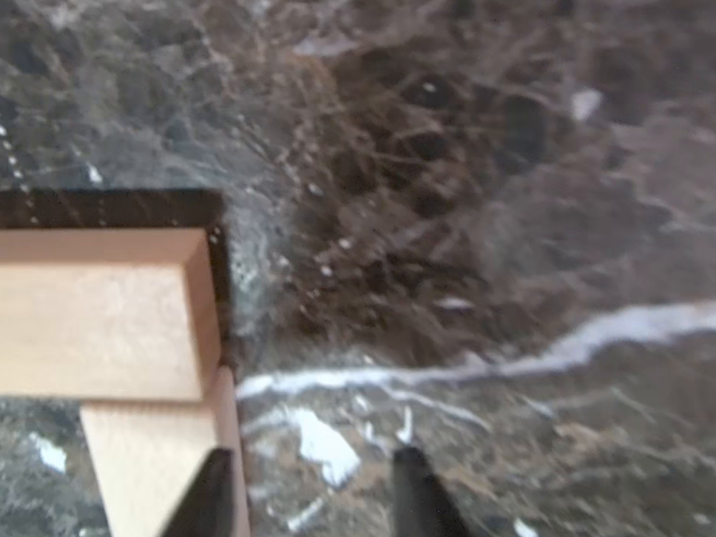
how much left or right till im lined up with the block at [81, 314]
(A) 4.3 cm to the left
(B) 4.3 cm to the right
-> A
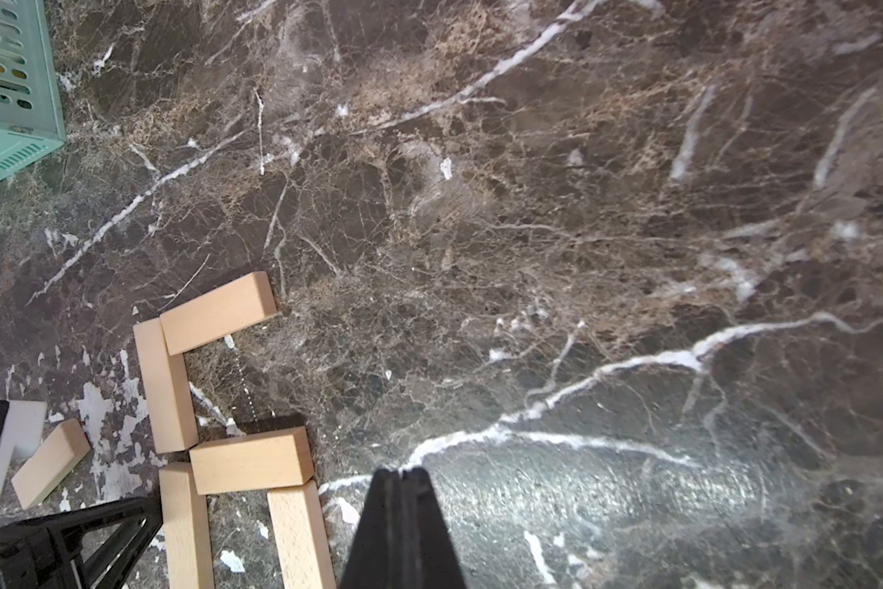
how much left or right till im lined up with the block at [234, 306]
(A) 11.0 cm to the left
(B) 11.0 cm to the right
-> A
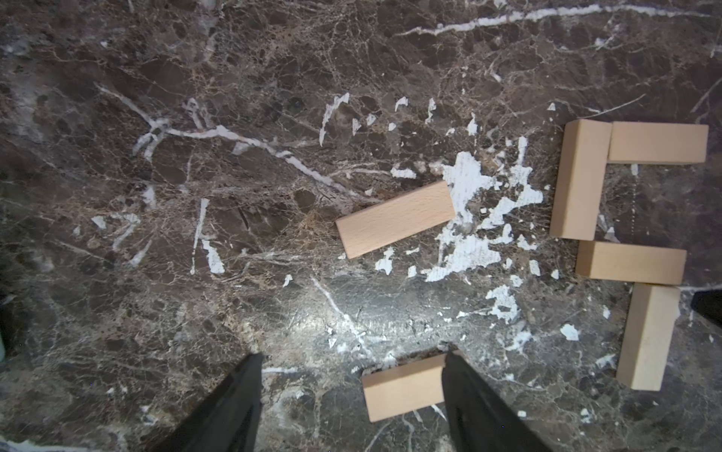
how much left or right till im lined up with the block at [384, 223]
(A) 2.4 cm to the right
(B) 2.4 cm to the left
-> A
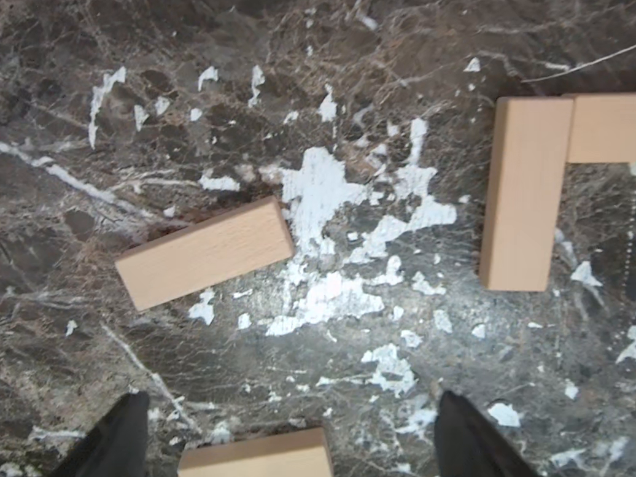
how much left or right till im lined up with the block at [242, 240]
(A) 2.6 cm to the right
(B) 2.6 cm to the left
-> B
